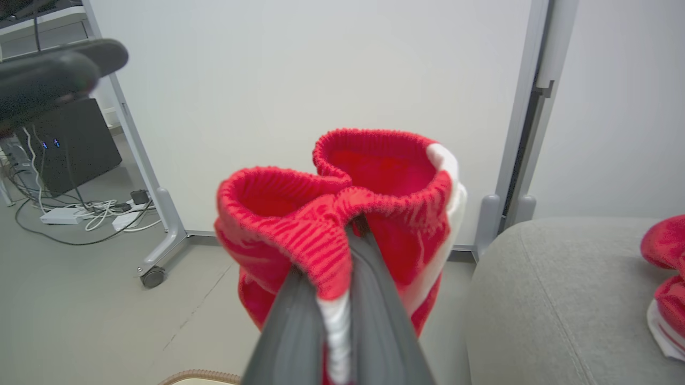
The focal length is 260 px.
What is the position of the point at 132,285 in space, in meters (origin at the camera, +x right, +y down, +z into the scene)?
(-0.645, 0.295, 0.798)

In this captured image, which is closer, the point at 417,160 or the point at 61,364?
the point at 417,160

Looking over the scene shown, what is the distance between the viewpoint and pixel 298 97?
614 millimetres

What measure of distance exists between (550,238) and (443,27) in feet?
1.374

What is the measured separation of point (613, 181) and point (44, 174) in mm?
2325

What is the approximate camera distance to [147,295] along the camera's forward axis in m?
0.758

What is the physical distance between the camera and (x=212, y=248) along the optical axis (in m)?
0.929

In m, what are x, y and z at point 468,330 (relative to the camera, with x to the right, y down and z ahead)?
(0.217, 0.235, 0.435)

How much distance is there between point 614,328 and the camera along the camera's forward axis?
0.218m

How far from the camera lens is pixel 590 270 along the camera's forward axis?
0.906 feet

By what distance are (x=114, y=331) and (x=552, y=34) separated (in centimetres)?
120.0

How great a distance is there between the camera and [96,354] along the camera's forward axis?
1.973 ft

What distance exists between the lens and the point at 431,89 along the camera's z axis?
556 mm

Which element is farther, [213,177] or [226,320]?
[213,177]

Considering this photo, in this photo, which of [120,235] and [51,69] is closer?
[51,69]

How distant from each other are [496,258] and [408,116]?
347mm

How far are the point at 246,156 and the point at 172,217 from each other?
38.3 centimetres

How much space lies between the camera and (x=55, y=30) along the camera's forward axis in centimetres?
76.3

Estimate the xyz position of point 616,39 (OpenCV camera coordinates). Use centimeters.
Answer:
(51.2, -28.0, 44.7)

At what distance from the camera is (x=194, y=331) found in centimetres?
64.5

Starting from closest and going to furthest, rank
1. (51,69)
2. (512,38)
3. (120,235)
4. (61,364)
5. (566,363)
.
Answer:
(51,69)
(566,363)
(512,38)
(61,364)
(120,235)

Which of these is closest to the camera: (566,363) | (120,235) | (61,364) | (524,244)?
(566,363)

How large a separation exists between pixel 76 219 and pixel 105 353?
0.893 metres
